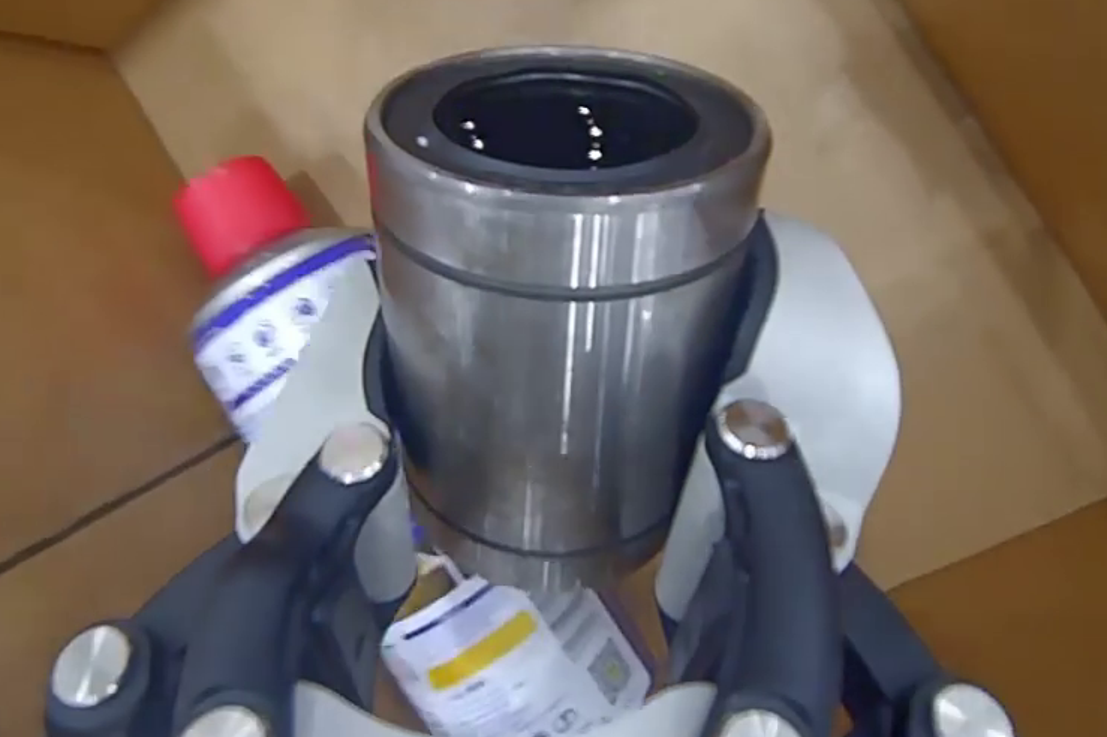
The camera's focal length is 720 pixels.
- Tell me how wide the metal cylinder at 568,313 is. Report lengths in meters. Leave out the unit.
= 0.051
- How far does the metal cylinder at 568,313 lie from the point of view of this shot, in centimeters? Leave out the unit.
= 8.4
